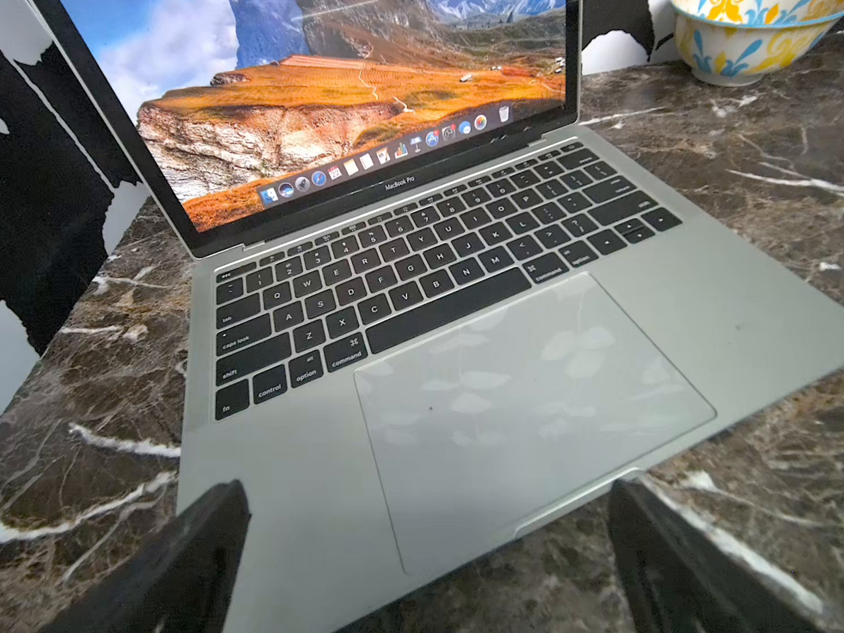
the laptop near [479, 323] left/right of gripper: Right
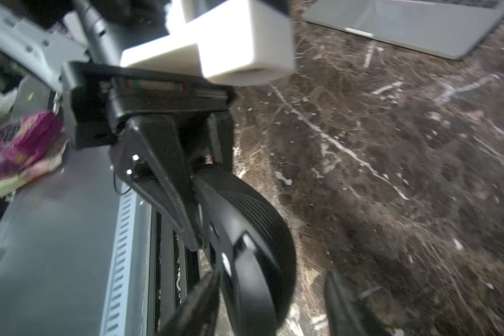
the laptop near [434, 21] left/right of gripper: Right
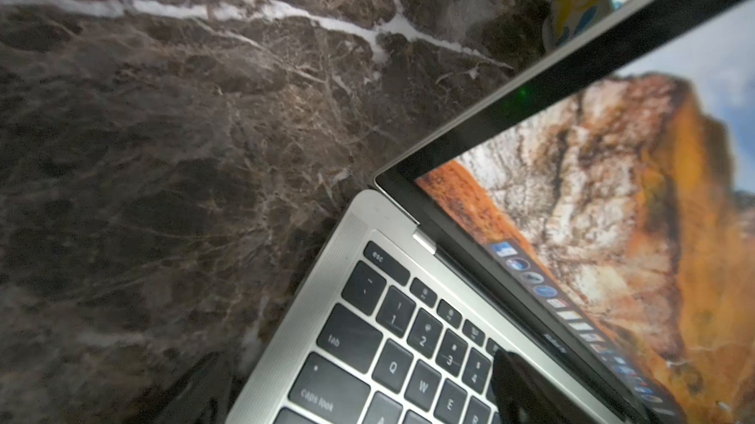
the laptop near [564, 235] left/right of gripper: Right
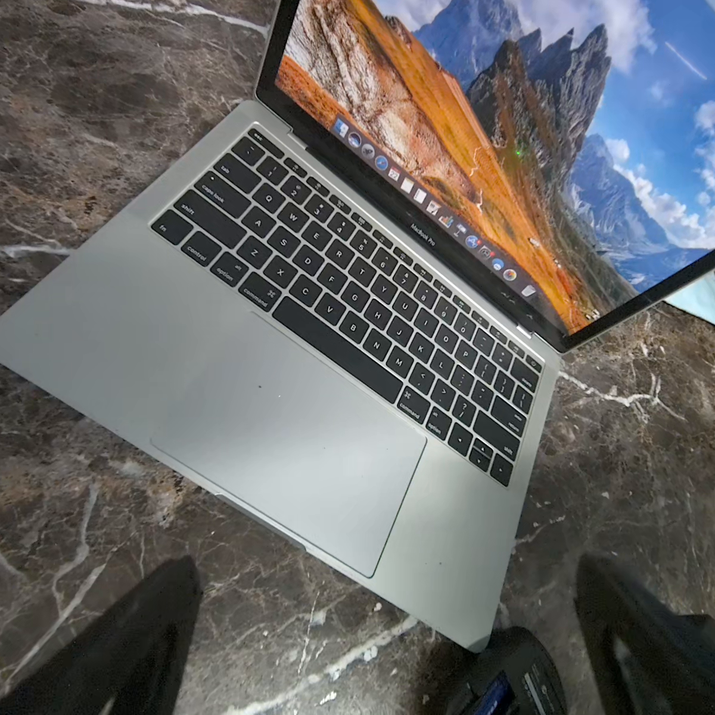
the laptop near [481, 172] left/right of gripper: Right
